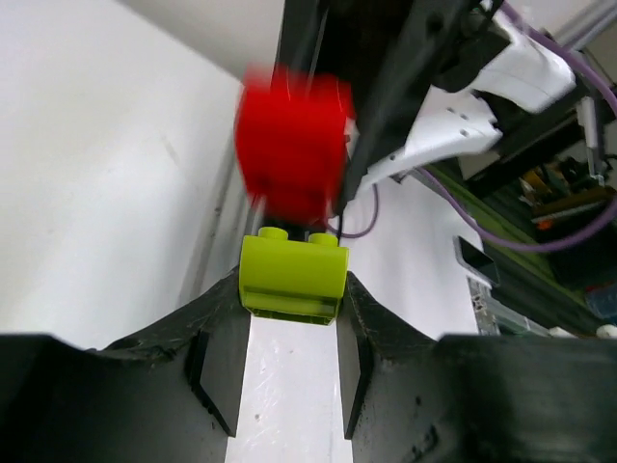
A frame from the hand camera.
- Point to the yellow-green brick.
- (x=292, y=277)
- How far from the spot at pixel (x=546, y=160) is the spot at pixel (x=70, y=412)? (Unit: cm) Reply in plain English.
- That's roughly 381.3 centimeters.
